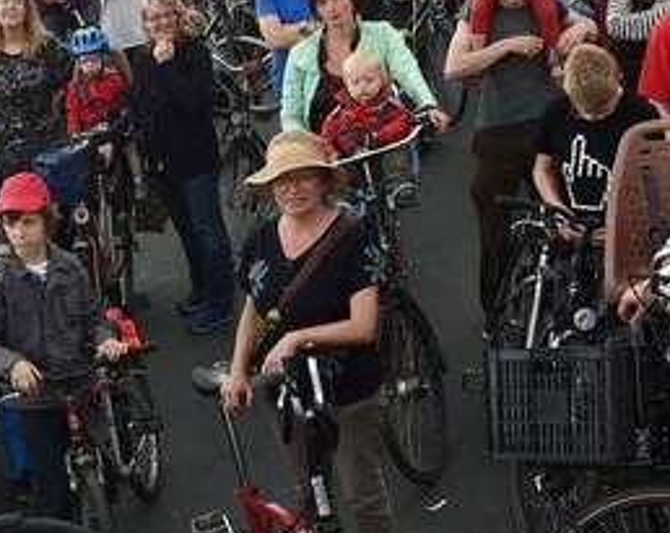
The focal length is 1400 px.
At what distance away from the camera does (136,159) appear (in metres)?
8.29

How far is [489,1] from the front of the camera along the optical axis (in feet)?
19.9

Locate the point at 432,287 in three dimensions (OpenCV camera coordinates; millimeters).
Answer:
(524, 116, 7637)

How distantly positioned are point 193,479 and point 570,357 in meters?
2.56

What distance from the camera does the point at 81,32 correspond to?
287 inches

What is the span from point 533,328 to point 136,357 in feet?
4.97

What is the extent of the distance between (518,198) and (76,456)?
6.57ft

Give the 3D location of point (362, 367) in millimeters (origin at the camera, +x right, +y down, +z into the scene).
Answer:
(85, 322, 4428)

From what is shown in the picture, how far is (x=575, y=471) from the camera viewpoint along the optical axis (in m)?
4.95

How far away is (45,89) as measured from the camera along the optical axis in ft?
23.4

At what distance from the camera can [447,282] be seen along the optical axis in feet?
25.2

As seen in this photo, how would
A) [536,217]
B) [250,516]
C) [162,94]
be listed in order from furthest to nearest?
[162,94], [536,217], [250,516]

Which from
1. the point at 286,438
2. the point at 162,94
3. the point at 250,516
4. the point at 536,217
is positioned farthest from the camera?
the point at 162,94

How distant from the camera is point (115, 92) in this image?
7308 millimetres

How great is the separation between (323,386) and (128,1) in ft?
17.1

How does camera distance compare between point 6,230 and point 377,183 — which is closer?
point 6,230

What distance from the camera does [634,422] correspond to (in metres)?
4.06

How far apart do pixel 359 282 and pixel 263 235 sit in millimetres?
348

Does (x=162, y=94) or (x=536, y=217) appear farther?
(x=162, y=94)

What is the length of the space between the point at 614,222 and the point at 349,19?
2044mm

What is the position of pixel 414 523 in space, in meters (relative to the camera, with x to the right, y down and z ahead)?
(0.31, 1.01, 5.45)

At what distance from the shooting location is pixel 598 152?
527cm

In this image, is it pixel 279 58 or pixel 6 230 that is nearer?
pixel 6 230
